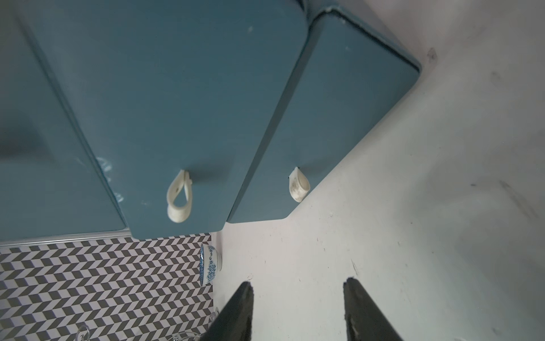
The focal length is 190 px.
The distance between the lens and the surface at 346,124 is 115 millimetres.
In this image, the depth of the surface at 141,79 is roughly 67 millimetres.
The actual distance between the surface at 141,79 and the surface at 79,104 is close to 25 millimetres.
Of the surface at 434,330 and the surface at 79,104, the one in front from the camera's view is the surface at 79,104.
